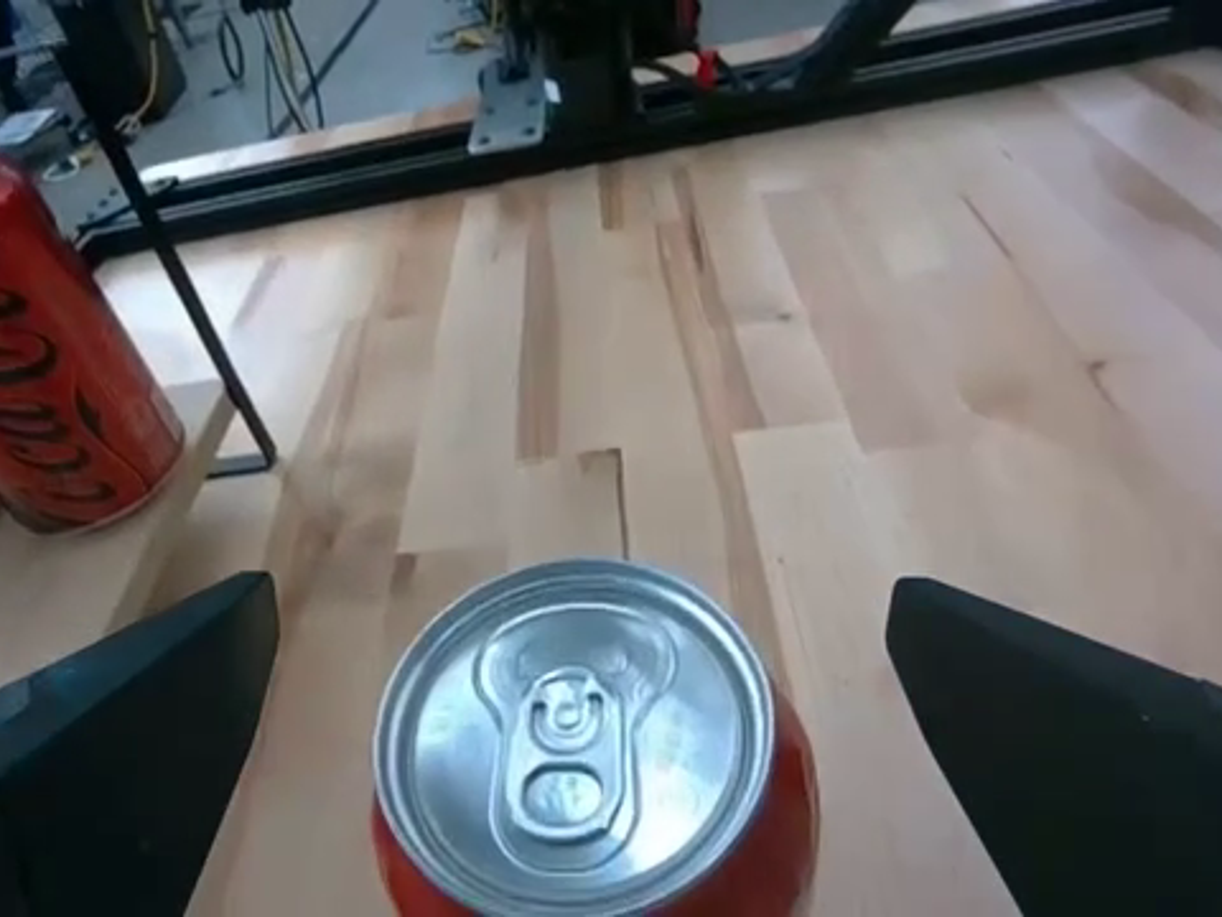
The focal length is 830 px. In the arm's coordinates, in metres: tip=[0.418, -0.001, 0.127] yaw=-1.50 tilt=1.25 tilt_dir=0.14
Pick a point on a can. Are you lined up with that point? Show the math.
Can: at (596, 765)
Going straight down, the gripper lands at: (599, 660)
Error right in the image ≈ -0.002 m
Error up in the image ≈ -0.015 m
Image right, in the arm's axes = (cos(yaw), sin(yaw)) = (cos(-1.50), sin(-1.50)) = (0.071, -0.997)
Image up, in the arm's axes = (-sin(yaw), cos(yaw)) = (0.997, 0.071)
Move = error right × image right + error up × image up = -0.002 × (0.071, -0.997) + (-0.015) × (0.997, 0.071) = (-0.015, 0.001) m
New position = tip + move = (0.418, -0.001) + (-0.015, 0.001) = (0.403, 0.000) m
Length of the move = √((-0.015)² + 0.001²) = 0.015 m
Lined up (within 0.02 m)? 0.015 < 0.02, so yes
